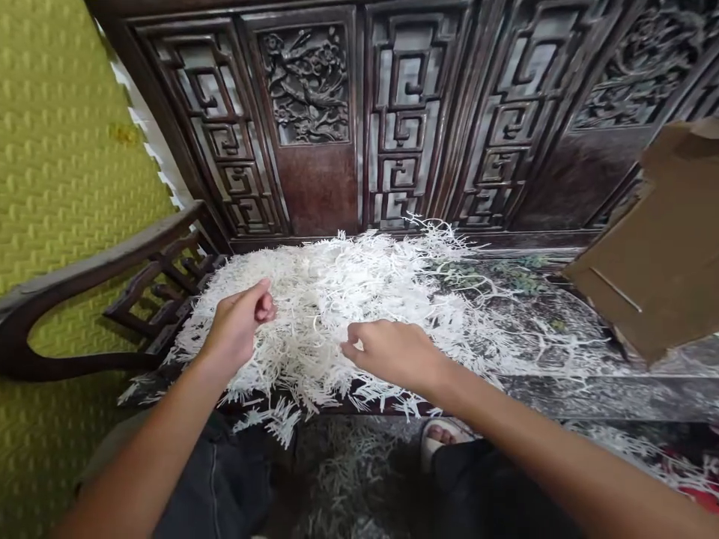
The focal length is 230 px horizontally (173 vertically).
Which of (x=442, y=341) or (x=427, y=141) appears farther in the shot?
(x=427, y=141)

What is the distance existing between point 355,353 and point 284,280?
0.36 m

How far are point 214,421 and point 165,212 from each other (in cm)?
64.9

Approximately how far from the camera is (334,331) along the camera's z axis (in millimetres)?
389

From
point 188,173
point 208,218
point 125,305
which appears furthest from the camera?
point 208,218

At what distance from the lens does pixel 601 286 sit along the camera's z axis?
1.746 feet

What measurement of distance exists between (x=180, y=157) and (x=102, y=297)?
425mm

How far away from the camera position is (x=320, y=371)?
346mm

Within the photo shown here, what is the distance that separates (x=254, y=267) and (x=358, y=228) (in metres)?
0.32

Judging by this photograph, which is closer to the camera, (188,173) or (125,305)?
(125,305)

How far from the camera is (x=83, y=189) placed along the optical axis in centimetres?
34.2

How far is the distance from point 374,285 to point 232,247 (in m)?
0.47

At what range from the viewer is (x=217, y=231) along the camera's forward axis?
0.63 meters

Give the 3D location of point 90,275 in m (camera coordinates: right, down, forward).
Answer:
(-0.390, 0.011, 0.300)

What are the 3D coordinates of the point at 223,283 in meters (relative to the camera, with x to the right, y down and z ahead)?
(-0.345, 0.047, 0.558)

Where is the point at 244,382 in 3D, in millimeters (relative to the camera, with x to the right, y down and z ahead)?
(-189, 245, 362)

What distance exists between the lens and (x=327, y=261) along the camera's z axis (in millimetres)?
586

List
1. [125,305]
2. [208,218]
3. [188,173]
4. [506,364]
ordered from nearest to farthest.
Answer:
[125,305], [506,364], [188,173], [208,218]

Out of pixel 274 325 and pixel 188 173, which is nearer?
pixel 274 325

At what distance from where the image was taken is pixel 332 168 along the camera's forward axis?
0.52 meters

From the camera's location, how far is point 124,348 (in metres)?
0.48

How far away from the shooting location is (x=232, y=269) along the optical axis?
23.77 inches

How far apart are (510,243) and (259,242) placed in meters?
0.72
